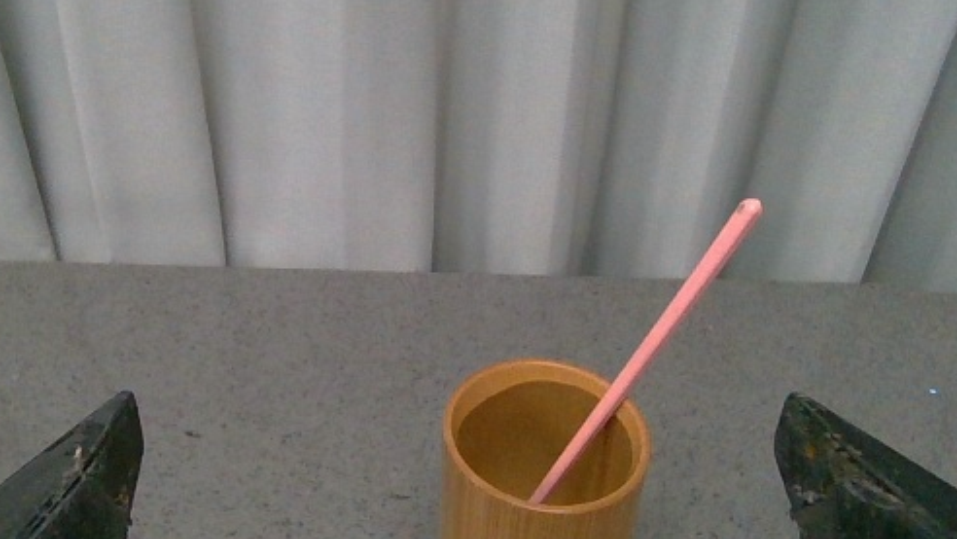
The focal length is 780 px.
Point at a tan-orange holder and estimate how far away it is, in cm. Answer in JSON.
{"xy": [543, 524], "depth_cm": 28.2}
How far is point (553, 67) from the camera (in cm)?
55.1
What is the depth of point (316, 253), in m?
0.638
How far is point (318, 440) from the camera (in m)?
0.478
